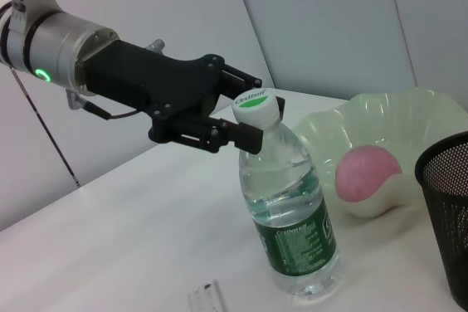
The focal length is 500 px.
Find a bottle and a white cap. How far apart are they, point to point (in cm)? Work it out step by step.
Bottle: at (279, 181), depth ≈ 37.2 cm
White cap: at (255, 108), depth ≈ 35.7 cm
Gap across the image ≈ 5.7 cm
Depth gap = 37.2 − 35.7 = 1.5 cm
Distance = √(gap across the image² + depth gap²) = √(5.7² + 1.5²) = 5.9 cm
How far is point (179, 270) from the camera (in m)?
0.515
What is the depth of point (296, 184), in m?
0.375
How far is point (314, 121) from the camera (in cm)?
60.7
